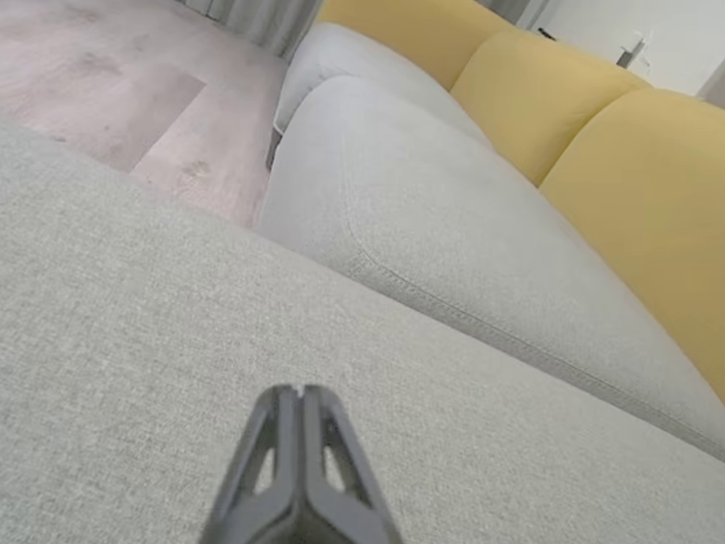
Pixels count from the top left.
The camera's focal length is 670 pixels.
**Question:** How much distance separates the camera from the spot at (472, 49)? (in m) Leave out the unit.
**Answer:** 2.77

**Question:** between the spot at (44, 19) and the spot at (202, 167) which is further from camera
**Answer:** spot at (44, 19)

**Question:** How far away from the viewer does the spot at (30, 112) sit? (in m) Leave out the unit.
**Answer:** 1.34

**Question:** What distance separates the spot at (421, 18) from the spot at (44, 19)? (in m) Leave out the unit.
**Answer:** 1.43

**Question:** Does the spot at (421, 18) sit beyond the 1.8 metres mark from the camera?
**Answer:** yes

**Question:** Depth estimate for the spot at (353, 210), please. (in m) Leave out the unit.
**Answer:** 0.72

